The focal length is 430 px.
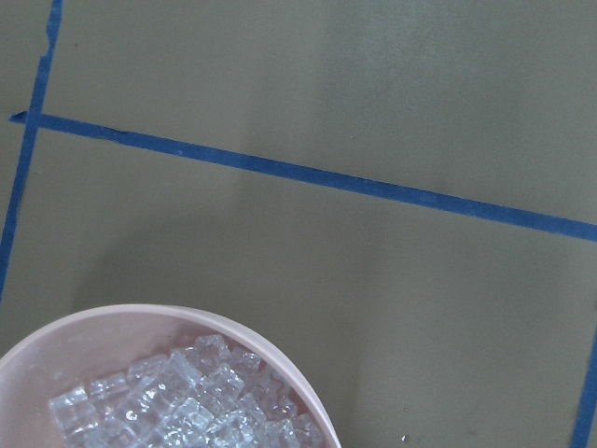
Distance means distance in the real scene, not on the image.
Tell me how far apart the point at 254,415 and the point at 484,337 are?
0.15 meters

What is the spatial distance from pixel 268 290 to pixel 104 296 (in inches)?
4.60

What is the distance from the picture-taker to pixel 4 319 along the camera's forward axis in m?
0.31

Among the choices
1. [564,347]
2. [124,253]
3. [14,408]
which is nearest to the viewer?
[14,408]

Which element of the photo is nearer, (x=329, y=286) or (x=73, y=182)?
(x=329, y=286)

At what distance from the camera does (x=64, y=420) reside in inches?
10.17

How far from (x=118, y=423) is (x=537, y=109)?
1.049ft

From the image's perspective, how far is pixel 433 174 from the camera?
0.910ft

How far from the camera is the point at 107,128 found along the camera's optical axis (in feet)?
0.99

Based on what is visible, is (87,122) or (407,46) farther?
(87,122)

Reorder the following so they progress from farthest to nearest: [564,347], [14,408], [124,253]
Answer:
[124,253]
[564,347]
[14,408]

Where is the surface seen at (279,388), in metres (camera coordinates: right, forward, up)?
(-0.012, 0.256, -0.099)

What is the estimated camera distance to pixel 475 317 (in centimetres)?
27.4

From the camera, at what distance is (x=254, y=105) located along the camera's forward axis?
0.29 metres

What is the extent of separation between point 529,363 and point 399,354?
8.0 cm

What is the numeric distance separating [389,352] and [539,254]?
113 millimetres

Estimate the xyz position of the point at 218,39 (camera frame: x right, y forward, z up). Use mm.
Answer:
(-55, 295, 125)

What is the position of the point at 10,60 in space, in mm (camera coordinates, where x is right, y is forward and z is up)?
(-211, 313, 119)

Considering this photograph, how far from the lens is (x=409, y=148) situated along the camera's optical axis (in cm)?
27.9

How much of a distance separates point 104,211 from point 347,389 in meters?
0.21

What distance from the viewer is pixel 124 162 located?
30.2cm

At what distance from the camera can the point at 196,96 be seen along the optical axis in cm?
29.6

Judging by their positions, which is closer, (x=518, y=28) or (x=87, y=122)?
(x=518, y=28)
